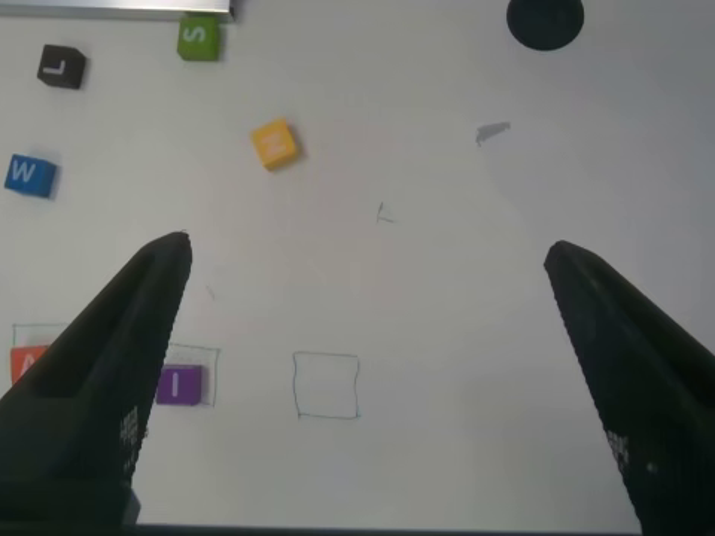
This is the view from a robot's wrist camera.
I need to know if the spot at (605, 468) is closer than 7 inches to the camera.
No.
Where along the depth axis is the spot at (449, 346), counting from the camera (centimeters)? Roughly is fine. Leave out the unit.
37
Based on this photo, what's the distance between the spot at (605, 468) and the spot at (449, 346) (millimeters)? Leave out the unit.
140
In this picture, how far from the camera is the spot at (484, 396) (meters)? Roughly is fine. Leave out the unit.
0.36
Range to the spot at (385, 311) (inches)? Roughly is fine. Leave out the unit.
15
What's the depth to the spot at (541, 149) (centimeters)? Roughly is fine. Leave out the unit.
38
